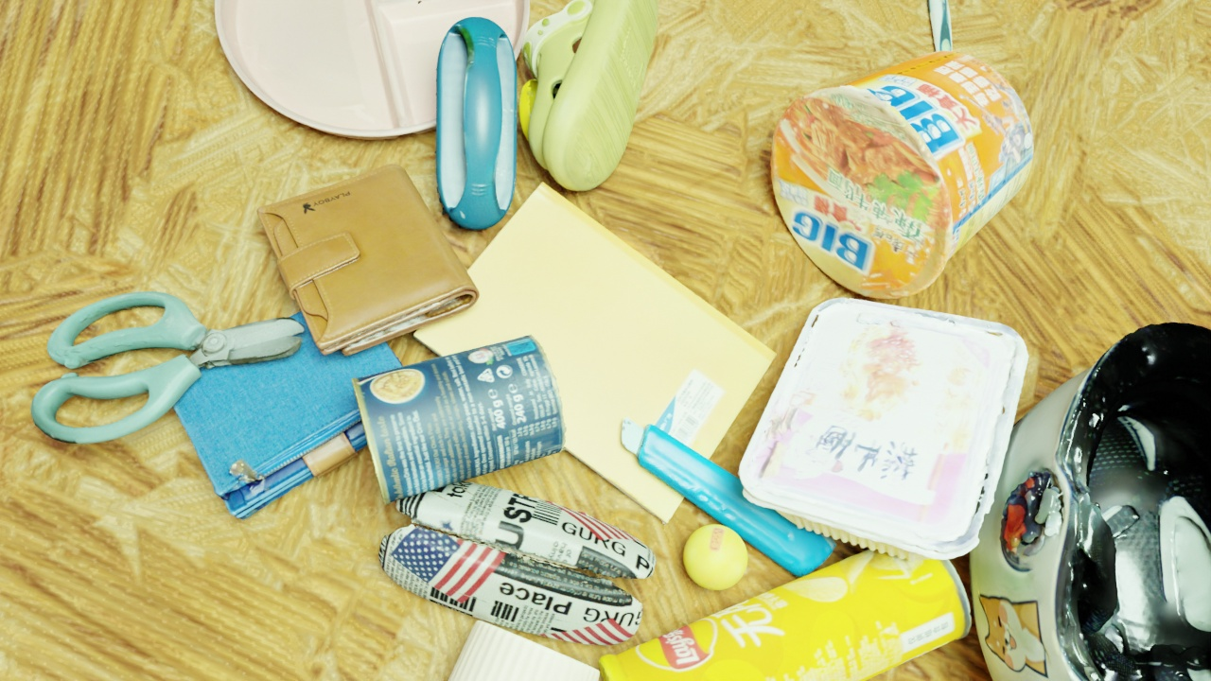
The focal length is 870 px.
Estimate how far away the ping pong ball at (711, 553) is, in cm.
54.4
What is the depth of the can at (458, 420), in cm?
51.2
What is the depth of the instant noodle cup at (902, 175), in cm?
59.0
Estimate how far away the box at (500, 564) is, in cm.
52.6
